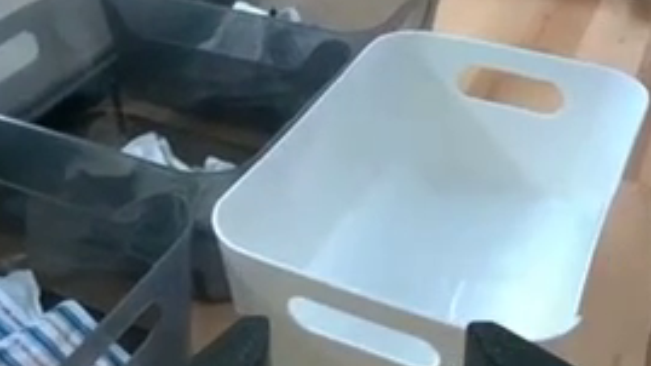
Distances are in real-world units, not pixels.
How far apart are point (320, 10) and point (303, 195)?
23.0cm

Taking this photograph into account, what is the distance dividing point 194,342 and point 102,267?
0.057m

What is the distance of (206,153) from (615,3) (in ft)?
1.236

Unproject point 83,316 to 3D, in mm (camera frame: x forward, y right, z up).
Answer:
(332, -104, -57)

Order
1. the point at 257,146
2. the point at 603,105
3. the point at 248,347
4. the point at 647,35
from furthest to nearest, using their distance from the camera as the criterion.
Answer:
the point at 647,35 > the point at 257,146 > the point at 603,105 > the point at 248,347

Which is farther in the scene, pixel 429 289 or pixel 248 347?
pixel 429 289

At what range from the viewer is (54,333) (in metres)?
0.321

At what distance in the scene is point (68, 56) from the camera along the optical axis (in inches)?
18.66

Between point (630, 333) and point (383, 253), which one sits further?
point (383, 253)

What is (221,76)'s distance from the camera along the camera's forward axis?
466 millimetres

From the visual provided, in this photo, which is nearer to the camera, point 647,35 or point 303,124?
point 303,124

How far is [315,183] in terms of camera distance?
0.373 meters

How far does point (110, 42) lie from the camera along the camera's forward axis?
490 millimetres

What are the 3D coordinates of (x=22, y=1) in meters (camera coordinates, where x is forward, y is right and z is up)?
(2.744, -1.064, 0.636)

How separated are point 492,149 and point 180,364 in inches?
8.17

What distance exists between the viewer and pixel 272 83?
0.453 metres

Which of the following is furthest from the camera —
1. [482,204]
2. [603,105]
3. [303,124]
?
[482,204]

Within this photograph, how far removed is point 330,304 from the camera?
10.59 inches

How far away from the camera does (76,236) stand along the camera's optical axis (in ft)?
1.179

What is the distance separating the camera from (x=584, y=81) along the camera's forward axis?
1.281ft

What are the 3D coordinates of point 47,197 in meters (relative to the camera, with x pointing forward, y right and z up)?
(0.354, -0.127, -0.007)

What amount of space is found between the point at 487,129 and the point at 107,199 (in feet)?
0.672

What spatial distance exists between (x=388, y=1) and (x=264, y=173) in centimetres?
24.4
